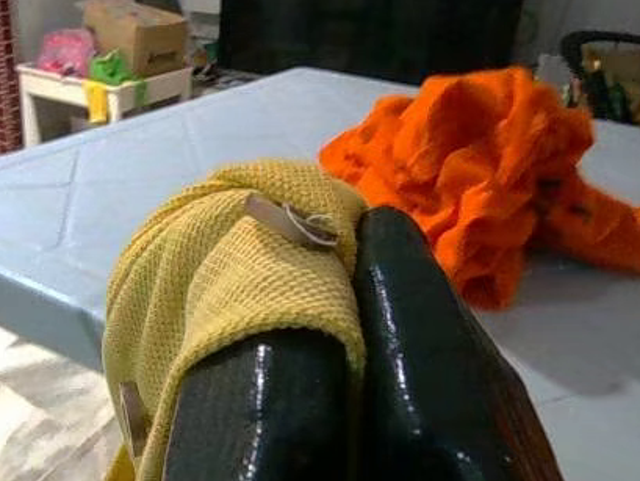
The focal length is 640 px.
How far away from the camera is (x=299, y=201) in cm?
8.5

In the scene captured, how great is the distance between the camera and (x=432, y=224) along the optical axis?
0.400m

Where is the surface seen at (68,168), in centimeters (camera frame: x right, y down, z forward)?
(-21.1, -6.0, 51.8)

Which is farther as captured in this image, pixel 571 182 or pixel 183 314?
pixel 571 182

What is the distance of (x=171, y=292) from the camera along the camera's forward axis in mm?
85

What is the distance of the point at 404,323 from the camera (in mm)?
66

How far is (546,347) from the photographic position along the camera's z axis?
37.2 centimetres

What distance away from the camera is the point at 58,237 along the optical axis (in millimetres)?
410

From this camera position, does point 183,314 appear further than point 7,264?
No

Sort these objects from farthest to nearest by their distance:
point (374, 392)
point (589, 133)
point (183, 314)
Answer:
point (589, 133), point (183, 314), point (374, 392)

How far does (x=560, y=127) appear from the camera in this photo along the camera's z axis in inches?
14.93

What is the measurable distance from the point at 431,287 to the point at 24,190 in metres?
0.464

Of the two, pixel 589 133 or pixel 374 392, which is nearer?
pixel 374 392

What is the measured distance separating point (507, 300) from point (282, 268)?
354mm

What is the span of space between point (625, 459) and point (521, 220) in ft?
0.472

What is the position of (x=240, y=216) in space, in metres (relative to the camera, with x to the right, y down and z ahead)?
(-0.011, -0.003, 0.083)

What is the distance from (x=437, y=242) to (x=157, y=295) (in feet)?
1.057

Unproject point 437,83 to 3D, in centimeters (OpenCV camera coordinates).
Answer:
(7.4, -10.0, 40.7)

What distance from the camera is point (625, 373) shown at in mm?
363

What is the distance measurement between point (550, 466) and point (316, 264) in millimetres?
31

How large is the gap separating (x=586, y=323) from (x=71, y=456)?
1030mm

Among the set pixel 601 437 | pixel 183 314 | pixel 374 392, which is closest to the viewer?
pixel 374 392

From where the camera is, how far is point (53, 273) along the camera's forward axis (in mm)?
370
